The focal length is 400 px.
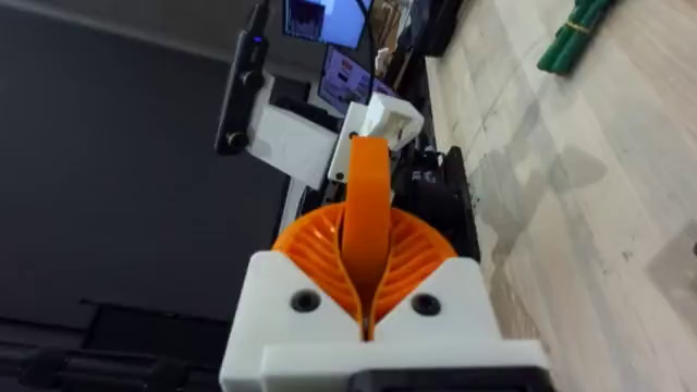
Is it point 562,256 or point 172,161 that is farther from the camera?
point 172,161

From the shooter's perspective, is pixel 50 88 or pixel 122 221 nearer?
pixel 122 221

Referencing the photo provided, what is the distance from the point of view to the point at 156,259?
2133 mm

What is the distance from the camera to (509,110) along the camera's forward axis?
47.4 centimetres

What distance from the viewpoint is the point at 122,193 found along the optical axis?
2310mm

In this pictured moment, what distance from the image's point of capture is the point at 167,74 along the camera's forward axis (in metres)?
2.93

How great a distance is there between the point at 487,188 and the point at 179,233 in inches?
83.32

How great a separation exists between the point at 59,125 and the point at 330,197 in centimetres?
277.2

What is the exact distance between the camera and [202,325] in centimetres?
181.4

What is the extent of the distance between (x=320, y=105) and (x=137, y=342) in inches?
81.04

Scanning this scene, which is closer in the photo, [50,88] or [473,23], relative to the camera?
[473,23]

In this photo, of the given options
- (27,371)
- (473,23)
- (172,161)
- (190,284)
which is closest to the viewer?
(27,371)

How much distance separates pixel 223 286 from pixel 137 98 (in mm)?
1521

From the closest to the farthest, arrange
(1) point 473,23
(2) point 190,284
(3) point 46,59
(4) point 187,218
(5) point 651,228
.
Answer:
1. (5) point 651,228
2. (1) point 473,23
3. (2) point 190,284
4. (4) point 187,218
5. (3) point 46,59

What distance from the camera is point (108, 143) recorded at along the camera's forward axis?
2.48 metres

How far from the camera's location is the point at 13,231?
2055mm

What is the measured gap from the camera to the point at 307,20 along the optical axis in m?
1.68

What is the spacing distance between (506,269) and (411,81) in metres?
0.71

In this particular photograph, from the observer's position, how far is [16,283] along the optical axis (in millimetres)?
1931

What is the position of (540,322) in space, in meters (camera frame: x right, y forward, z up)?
(0.159, 0.339, -0.113)

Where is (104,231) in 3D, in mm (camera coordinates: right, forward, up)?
(-1355, 2163, -226)

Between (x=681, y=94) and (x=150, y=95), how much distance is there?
3.06 meters

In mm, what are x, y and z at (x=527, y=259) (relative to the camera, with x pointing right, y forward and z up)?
(164, 376, -66)
